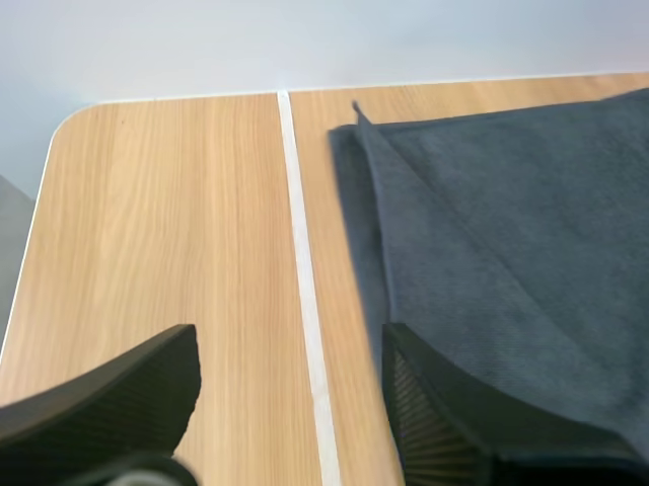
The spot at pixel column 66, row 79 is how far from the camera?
14.0 inches
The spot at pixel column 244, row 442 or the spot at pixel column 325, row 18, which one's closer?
The spot at pixel column 244, row 442
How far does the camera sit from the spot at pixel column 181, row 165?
13.9 inches
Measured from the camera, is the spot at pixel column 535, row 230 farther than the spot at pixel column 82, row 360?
Yes
